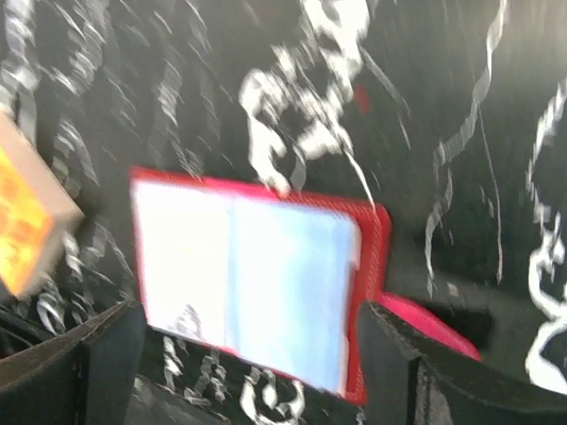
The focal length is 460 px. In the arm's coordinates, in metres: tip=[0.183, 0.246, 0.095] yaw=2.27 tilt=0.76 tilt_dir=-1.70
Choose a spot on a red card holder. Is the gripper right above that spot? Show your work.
Red card holder: pixel (369, 215)
Spot straight below the gripper: (347, 244)
Error right in the image ≈ 0.007 m
Error up in the image ≈ 0.013 m
Image right, in the arm's axes = (cos(yaw), sin(yaw)) = (cos(2.27), sin(2.27)) = (-0.644, 0.765)
Image up, in the arm's axes = (-sin(yaw), cos(yaw)) = (-0.765, -0.644)
Move = error right × image right + error up × image up = 0.007 × (-0.644, 0.765) + 0.013 × (-0.765, -0.644) = (-0.014, -0.003) m
Goal = tip + move = (0.183, 0.246) + (-0.014, -0.003) = (0.169, 0.243) m
Length of the move = √((-0.014)² + (-0.003)²) = 0.014 m
Lined up (within 0.02 m)? 0.014 < 0.02, so yes
